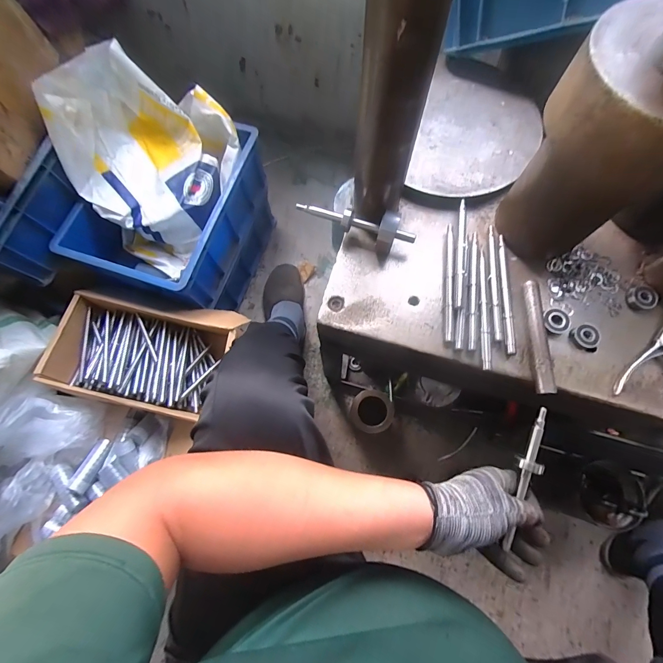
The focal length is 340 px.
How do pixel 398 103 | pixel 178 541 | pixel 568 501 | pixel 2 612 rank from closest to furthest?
1. pixel 2 612
2. pixel 178 541
3. pixel 398 103
4. pixel 568 501

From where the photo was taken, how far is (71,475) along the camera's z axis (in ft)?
2.247

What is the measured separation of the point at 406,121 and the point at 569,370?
1.129 feet

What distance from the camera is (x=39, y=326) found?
2.435ft

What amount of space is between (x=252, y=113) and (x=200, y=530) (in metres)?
1.151

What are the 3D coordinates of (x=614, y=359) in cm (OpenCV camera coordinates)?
(35.0, 3.5, 42.6)

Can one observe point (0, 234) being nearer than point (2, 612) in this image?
No

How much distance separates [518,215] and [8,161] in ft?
2.608

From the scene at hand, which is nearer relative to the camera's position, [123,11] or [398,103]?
[398,103]

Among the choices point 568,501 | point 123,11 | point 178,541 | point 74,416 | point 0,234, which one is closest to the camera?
point 178,541

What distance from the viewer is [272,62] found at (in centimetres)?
92.4

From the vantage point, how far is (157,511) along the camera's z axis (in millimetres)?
272

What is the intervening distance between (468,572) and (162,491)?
730mm

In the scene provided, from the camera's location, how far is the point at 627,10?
295mm

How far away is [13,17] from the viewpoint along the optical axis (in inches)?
21.65

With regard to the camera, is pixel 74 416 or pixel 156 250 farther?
pixel 156 250

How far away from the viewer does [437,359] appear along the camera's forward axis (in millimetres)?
812

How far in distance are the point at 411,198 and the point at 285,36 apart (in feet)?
2.263

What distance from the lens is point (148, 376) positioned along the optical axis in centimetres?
70.1

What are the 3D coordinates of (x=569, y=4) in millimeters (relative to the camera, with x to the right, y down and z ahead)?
(305, -419, 441)

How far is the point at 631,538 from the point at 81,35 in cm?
159.6

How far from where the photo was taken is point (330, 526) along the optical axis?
0.314m

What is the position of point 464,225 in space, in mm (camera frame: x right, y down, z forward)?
(180, -143, 466)
